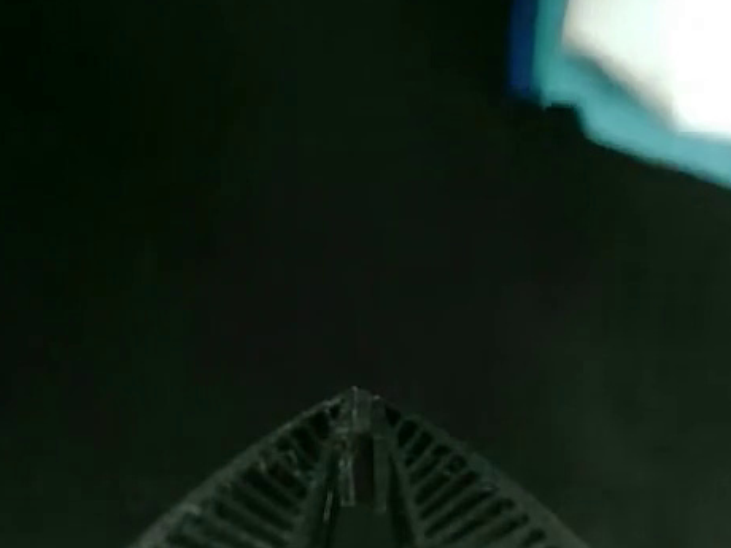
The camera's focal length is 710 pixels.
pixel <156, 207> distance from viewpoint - 0.262 m
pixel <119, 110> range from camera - 0.265 m
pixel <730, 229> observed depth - 0.248 m
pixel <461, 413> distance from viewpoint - 0.252 m
